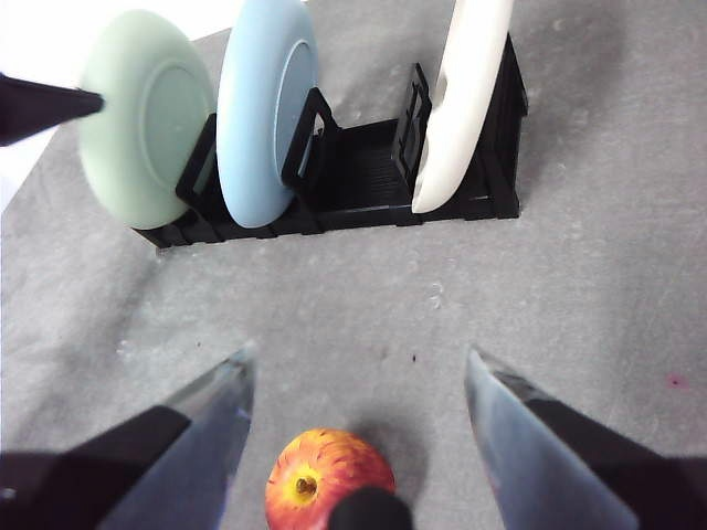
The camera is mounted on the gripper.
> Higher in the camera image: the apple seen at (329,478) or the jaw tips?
In the camera image, the jaw tips appear higher than the apple seen at (329,478).
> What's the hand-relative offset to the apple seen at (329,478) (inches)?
It needs 0.7 in left, 5.3 in down and 3.7 in forward.
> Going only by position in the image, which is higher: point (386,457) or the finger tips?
The finger tips are higher in the image.
